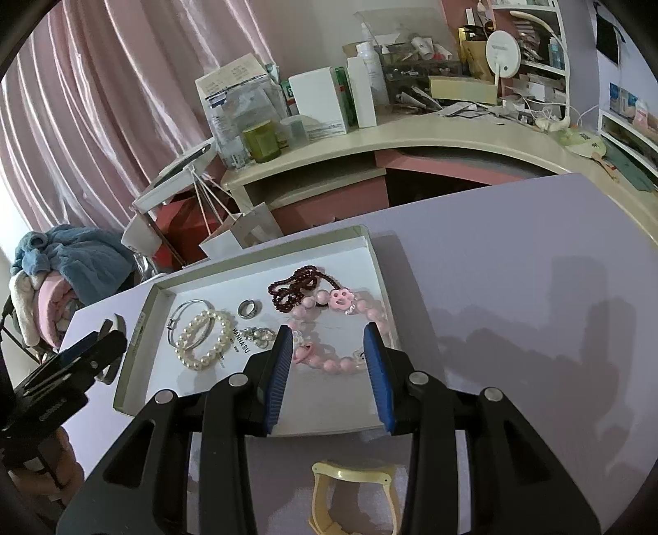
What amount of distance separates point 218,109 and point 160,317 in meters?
0.489

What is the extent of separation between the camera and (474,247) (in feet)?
0.748

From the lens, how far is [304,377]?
188 mm

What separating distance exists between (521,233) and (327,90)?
0.531 metres

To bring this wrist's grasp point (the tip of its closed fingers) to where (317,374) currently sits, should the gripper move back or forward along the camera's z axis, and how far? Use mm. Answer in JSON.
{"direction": "forward", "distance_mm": 58}

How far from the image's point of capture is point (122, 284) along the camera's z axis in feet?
2.816

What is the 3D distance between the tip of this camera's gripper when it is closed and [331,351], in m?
0.073

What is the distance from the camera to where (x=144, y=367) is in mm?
230

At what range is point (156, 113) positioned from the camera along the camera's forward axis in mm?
645

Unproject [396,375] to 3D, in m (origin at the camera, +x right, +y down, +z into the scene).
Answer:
(0.023, 0.037, 0.080)

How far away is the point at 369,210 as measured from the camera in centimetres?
68.6

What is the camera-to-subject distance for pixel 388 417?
0.066 meters

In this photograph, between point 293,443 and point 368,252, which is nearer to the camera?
point 293,443

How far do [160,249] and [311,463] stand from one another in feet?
2.309

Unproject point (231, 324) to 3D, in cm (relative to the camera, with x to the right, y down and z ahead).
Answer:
(-10.1, 5.8, 24.7)

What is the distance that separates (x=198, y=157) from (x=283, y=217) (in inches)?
10.87

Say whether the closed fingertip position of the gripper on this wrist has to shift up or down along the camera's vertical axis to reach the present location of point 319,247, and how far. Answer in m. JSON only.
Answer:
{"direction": "up", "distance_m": 0.059}

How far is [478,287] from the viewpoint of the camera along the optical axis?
198mm

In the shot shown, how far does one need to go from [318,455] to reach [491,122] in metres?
0.753

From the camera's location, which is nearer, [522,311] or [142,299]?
[522,311]

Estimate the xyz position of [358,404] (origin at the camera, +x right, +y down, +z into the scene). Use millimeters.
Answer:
(21, 97, 162)

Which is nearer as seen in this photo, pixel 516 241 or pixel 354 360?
pixel 354 360

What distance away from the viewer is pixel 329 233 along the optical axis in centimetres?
26.3

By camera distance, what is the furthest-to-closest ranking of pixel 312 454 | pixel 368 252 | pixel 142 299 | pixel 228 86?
pixel 228 86
pixel 142 299
pixel 368 252
pixel 312 454

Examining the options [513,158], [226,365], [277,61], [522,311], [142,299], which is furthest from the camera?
[277,61]

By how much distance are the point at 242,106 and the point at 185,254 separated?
0.437 m

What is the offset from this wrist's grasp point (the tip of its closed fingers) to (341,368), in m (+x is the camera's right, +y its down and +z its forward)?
(0.009, 0.039, 0.051)
